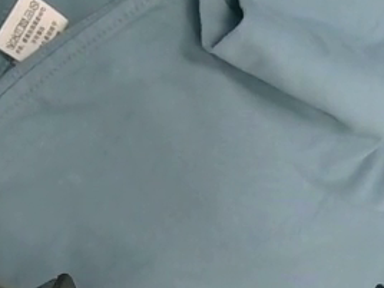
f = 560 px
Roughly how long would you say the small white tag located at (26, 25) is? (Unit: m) 0.026 m
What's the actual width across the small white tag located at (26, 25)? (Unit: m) 0.016 m
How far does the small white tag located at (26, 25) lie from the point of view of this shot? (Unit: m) 0.215 m
